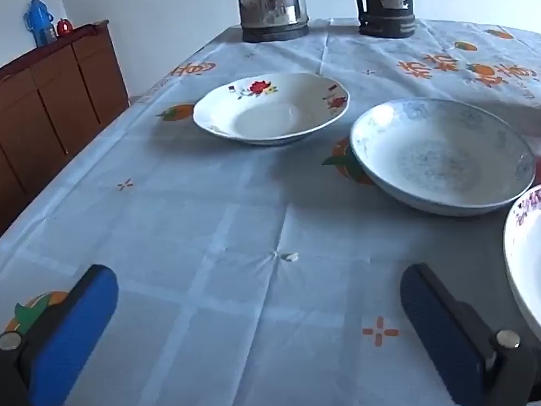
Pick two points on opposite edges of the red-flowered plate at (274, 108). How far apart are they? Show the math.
Actual span ≈ 17.4 cm
Edge pixels: (194, 109), (346, 109)
Span in the image = 346 − 194 = 152 px
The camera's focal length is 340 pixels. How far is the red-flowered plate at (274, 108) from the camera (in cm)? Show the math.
Distance from the camera = focal length × actual span / span in the image = 340 × 17.4 / 152 = 38.9 cm
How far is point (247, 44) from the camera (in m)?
0.72
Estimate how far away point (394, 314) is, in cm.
18.4
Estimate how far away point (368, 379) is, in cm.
15.3
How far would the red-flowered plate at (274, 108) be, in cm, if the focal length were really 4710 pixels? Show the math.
Distance from the camera = focal length × actual span / span in the image = 4710 × 17.4 / 152 = 539.2 cm
